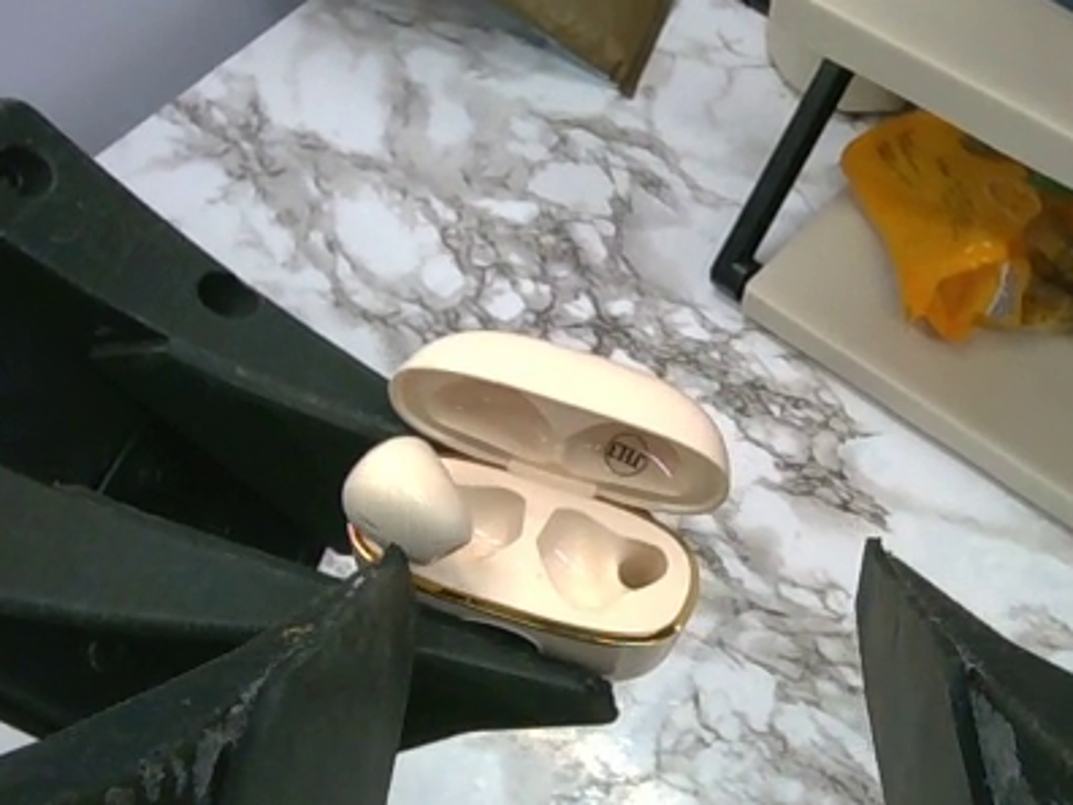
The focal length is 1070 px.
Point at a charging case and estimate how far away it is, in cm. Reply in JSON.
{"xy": [575, 443], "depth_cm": 16.4}
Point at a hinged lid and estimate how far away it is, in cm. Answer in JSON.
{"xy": [502, 397], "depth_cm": 15.7}
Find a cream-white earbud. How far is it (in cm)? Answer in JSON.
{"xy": [402, 497], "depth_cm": 14.9}
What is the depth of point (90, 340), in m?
0.17
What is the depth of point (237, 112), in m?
0.70
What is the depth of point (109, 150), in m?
0.69
